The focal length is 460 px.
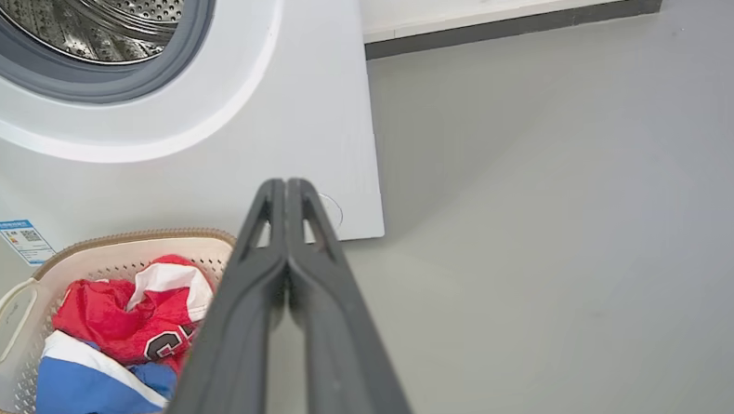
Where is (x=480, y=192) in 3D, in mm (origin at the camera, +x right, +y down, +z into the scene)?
(179, -27, 796)

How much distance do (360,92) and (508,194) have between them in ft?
1.219

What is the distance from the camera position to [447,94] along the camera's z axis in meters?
0.998

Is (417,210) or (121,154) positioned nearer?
(121,154)

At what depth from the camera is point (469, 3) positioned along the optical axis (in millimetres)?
1055

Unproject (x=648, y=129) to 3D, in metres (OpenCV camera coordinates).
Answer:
(0.464, -0.132, 0.855)

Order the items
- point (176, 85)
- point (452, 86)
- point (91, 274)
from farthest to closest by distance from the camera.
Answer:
point (452, 86) > point (91, 274) > point (176, 85)

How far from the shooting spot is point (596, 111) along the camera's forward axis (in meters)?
0.905

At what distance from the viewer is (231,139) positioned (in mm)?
544

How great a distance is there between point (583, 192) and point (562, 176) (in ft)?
0.138

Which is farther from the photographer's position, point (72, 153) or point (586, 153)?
point (586, 153)

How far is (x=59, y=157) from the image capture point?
543 mm

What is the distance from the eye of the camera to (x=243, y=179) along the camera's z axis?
591mm

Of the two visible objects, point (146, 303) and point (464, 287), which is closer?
point (146, 303)

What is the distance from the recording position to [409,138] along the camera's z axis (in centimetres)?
91.6

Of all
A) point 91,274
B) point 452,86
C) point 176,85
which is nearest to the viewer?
point 176,85

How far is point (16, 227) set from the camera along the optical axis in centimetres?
63.7

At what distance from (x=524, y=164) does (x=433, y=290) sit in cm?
29.9

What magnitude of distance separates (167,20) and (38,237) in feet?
1.490

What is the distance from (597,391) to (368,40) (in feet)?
2.684

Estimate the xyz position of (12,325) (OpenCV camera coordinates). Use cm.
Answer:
(-44.0, 15.2, 51.2)

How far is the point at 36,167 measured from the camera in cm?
55.2

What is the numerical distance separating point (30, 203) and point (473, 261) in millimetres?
653
